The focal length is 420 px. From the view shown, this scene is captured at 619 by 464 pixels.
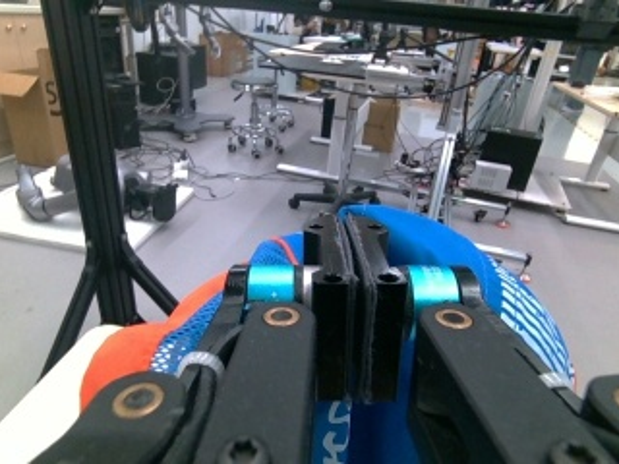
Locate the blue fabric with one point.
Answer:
(432, 254)

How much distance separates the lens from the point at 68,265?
1621mm

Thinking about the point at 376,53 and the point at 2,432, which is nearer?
the point at 2,432

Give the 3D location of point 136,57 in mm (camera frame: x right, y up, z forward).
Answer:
(-1411, 1427, 3374)

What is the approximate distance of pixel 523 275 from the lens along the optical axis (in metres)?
1.881

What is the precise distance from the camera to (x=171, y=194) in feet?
6.340

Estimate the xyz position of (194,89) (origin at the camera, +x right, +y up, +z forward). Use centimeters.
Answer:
(-104.6, 129.0, 377.9)

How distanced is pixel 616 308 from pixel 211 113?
3.069 meters

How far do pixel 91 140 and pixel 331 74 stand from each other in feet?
3.350

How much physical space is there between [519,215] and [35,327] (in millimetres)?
2427

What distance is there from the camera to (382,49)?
149.0 cm

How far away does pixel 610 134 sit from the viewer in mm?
2856

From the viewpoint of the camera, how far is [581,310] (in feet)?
5.534

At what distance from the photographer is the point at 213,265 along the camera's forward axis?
1.723 metres

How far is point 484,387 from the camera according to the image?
0.188ft

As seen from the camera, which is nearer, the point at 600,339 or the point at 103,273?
the point at 103,273

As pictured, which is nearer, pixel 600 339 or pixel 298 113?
pixel 600 339

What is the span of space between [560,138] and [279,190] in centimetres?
305.7
